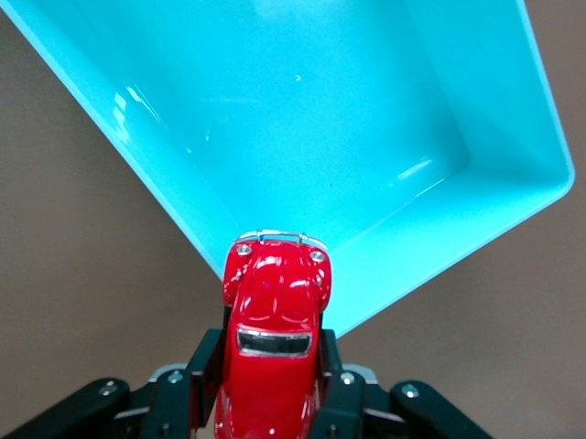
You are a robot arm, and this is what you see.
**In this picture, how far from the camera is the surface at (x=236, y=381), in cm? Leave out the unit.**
12.7

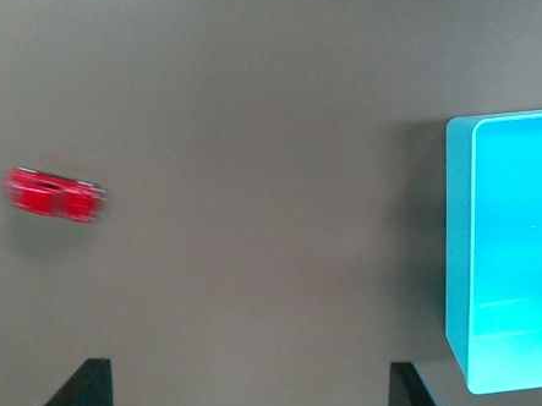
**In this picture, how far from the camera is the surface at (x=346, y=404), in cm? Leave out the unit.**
66.1

